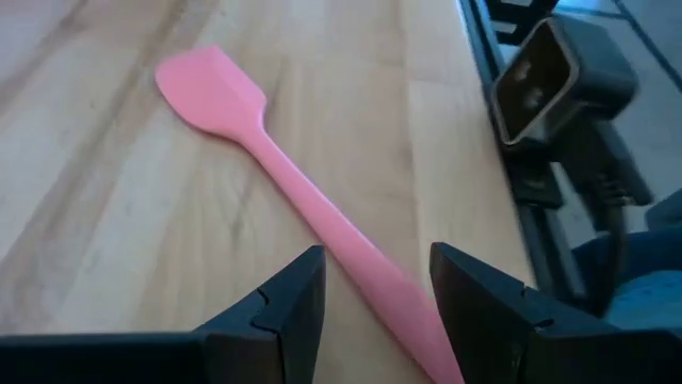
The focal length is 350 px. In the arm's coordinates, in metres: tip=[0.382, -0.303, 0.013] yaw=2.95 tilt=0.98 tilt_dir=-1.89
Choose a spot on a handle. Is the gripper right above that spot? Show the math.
Handle: at (352, 251)
Going straight down, the gripper lands at: (363, 277)
Error right in the image ≈ -0.004 m
Error up in the image ≈ 0.010 m
Image right, in the arm's axes = (cos(yaw), sin(yaw)) = (cos(2.95), sin(2.95)) = (-0.982, 0.190)
Image up, in the arm's axes = (-sin(yaw), cos(yaw)) = (-0.190, -0.982)
Move = error right × image right + error up × image up = -0.004 × (-0.982, 0.190) + 0.010 × (-0.190, -0.982) = (0.002, -0.011) m
Goal = tip + move = (0.382, -0.303) + (0.002, -0.011) = (0.384, -0.314) m
Distance to move = √(0.002² + (-0.011)²) = 0.011 m
Lined up (within 0.02 m)? 0.011 < 0.02, so yes
